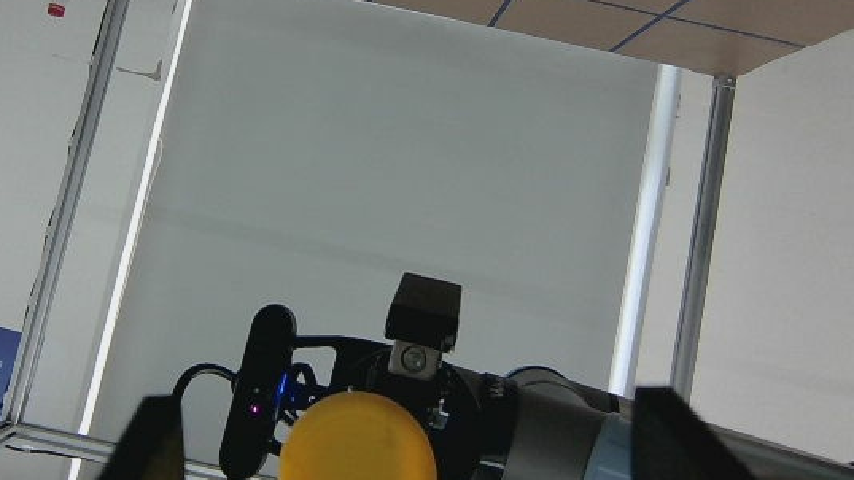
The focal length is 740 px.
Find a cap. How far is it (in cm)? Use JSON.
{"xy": [357, 455], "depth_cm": 19.3}
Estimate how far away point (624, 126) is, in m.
2.417
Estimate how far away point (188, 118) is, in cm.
243.9
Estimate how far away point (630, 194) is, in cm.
239.8
